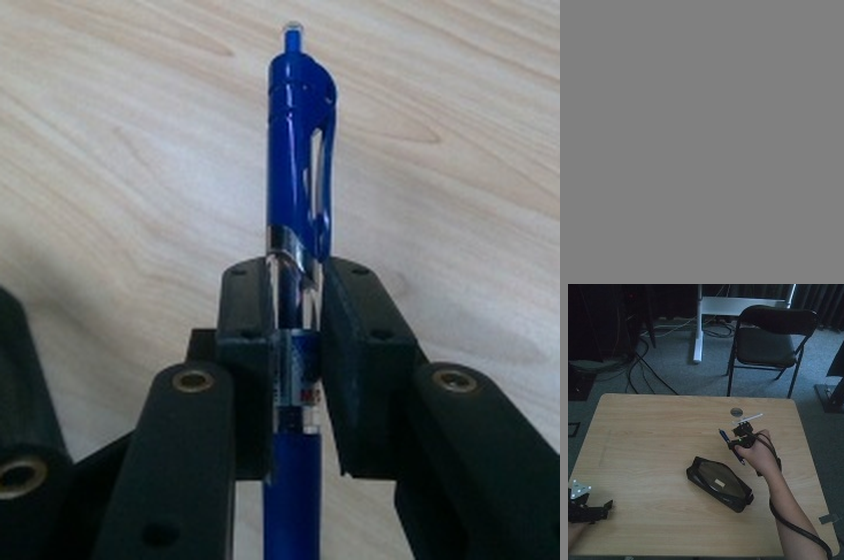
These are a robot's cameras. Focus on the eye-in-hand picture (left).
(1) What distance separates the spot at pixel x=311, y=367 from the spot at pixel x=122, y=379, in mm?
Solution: ~110mm
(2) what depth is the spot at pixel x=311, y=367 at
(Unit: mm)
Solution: ~96mm
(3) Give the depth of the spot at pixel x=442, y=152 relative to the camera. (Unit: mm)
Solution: ~209mm
